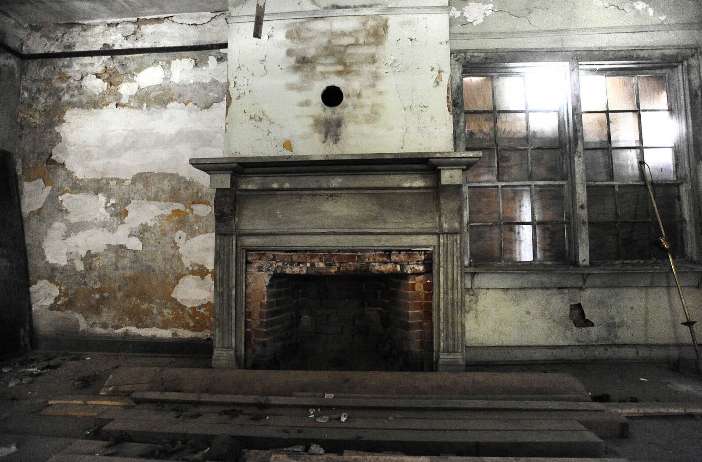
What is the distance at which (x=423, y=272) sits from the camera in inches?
97.3

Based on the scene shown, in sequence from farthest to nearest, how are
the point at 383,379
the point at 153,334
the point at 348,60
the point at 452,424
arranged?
the point at 153,334
the point at 348,60
the point at 383,379
the point at 452,424

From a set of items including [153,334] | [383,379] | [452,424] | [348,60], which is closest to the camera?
[452,424]

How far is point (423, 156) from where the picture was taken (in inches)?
88.9

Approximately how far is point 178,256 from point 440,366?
2563 mm

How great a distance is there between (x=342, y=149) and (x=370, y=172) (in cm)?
33

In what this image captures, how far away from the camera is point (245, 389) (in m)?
2.20

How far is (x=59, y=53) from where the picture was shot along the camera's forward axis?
3.45 m

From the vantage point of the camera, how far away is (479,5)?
2.94 m

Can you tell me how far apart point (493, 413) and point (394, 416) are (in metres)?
0.59

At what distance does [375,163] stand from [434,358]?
1.46 m

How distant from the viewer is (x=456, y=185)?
2.38 m

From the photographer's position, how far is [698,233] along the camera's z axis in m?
2.87

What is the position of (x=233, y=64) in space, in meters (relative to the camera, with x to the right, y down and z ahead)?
(-0.94, -1.34, 2.68)

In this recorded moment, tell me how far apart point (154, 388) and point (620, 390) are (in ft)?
10.7

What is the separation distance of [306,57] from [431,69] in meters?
0.99

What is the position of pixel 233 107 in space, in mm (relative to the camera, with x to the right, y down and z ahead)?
(-933, -980, 2660)

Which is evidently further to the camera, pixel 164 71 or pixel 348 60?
pixel 164 71

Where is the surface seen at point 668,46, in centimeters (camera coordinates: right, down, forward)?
(275, -161, 290)

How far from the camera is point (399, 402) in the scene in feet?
6.61

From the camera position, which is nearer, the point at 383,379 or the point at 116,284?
the point at 383,379

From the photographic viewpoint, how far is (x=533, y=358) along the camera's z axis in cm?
278

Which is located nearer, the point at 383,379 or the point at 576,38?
the point at 383,379
